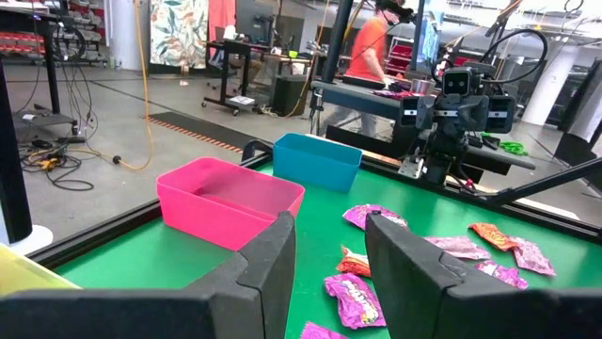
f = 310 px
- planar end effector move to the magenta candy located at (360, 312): right by 2 in / down by 8 in
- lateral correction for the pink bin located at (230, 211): left by 4 in
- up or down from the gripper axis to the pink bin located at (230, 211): down
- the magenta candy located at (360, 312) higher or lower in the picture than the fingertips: lower
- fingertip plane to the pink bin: 9 in
